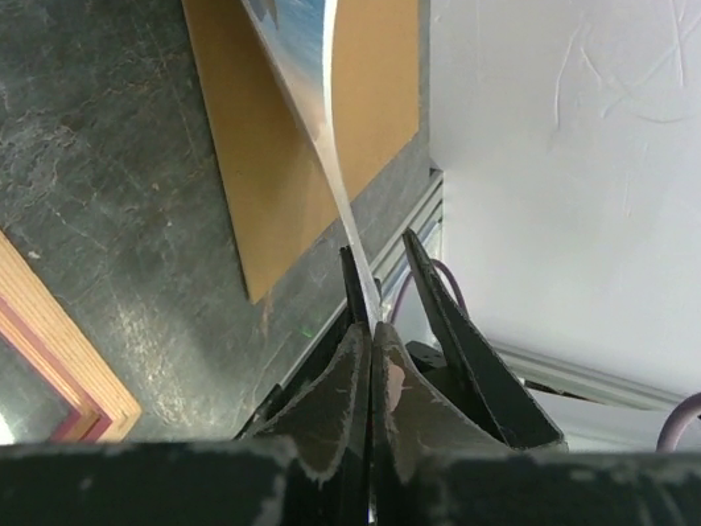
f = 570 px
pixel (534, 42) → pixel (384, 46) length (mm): 186
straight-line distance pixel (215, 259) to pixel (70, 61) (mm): 150
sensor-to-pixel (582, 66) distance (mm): 574
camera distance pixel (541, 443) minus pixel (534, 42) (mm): -370
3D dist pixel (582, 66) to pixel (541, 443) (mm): 482
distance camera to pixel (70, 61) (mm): 242
